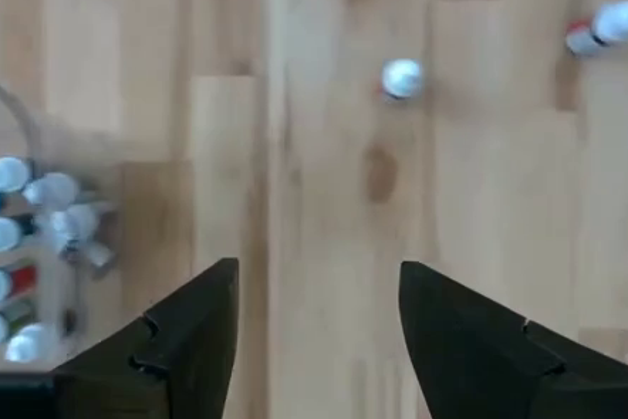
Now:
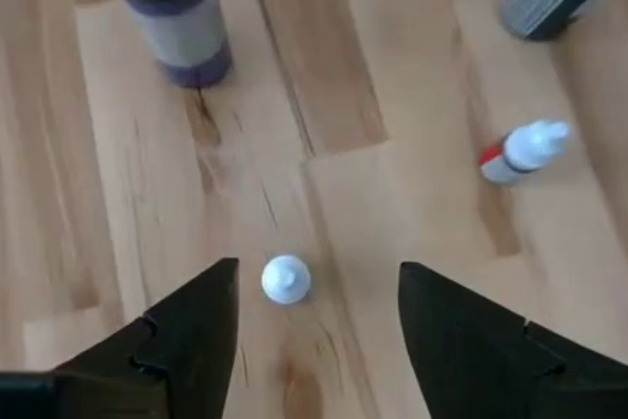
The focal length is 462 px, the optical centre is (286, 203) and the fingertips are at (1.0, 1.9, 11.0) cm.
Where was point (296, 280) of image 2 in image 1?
[413, 78]
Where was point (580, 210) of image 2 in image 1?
out of view
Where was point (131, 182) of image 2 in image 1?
out of view
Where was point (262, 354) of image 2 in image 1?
[361, 137]
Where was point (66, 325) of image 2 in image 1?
[224, 86]
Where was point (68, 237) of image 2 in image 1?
[238, 21]
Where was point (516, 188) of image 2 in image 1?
[588, 60]
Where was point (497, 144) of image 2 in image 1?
[589, 16]
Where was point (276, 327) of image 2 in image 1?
[376, 120]
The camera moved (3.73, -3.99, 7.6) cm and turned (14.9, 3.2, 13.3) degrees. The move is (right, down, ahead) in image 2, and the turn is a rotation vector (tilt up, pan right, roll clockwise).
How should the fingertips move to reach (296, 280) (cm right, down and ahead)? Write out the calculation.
Match in image 1: (413, 78)
Lens distortion: small
Corrected for the turn = (413, 78) rotated by (-14.9, -3.2, -13.3) degrees = (364, 179)
Disparity in y = 179 - 280 = -101 px
Pixels from centre = 179 - 203 = -24 px
Depth = (focal length × move down - pixels from centre × move ahead) / disparity = (462 × (-3.99) - (-24) × 7.6) / (-101) = (-1843.38 - (-182.4)) / (-101) = -1660.98 / (-101) = 16.4 cm
Right of the camera = (x - centre x) × depth / focal length = (296 - 286) × 16.4 / 462 = 0.4 cm
Down from the camera = (y - centre y) × depth / focal length = (280 - 203) × 16.4 / 462 = 2.7 cm
From the fingertips = (right, down, depth) - fingertips = (0.4, 2.7, 16.4) - (1.0, 1.9, 11.0) = (-0.6, 0.8, 5.4) cm
Between the fingers? no
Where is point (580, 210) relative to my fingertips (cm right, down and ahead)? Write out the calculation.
Match in image 1: out of view, so can't triangulate
Depth ≈ 20.7 cm
Right of the camera = (x - centre x) × depth / focal length = (580 - 286) × 20.7 / 462 = 13.2 cm
Down from the camera = (y - centre y) × depth / focal length = (210 - 203) × 20.7 / 462 = 0.3 cm
From the fingertips = (right, down, depth) - fingertips = (13.2, 0.3, 20.7) - (1.0, 1.9, 11.0) = (12.2, -1.6, 9.7) cm
Between the fingers? no
